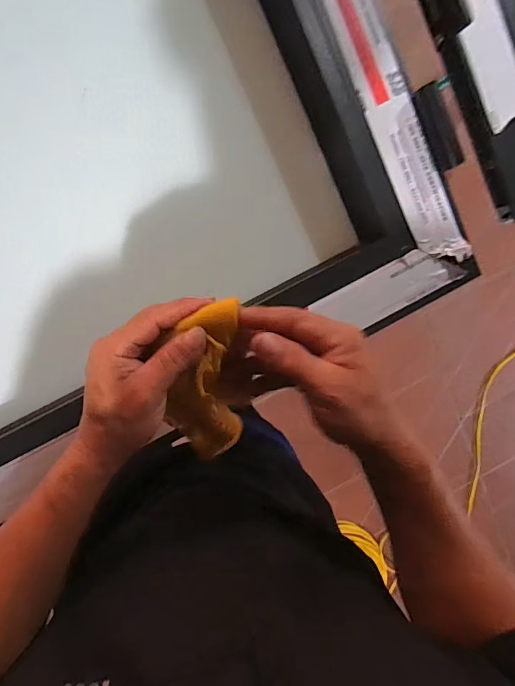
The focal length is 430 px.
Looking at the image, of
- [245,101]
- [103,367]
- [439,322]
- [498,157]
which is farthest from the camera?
[439,322]

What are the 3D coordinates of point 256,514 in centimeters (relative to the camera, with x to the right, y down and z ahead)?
(-0.3, 17.4, 42.1)

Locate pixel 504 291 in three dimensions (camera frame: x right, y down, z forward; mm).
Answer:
(831, -167, 1597)

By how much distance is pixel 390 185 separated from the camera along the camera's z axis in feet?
1.59

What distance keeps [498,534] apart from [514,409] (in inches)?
17.61

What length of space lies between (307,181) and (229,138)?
99 millimetres

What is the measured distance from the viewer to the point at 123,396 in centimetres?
29.3

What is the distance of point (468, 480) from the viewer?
1.57 m

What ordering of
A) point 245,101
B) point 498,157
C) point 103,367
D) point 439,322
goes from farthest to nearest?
1. point 439,322
2. point 498,157
3. point 245,101
4. point 103,367

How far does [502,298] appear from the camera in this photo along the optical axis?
160.6 cm

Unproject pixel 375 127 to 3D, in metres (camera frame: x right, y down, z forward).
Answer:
(0.116, -0.219, 0.474)

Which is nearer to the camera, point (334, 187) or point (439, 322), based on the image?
point (334, 187)

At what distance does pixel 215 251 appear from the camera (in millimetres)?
523

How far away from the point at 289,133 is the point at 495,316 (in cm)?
135.5

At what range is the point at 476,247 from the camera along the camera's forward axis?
4.999ft

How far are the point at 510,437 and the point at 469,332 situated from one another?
422 mm

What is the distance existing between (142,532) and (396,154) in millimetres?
470

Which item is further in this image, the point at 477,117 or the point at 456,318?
the point at 456,318

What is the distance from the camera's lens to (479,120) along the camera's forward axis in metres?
0.52

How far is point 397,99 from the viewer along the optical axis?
1.572 ft

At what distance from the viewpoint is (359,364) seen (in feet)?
1.02

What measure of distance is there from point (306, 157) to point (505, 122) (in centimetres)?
20.9

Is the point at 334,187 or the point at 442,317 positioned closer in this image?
the point at 334,187
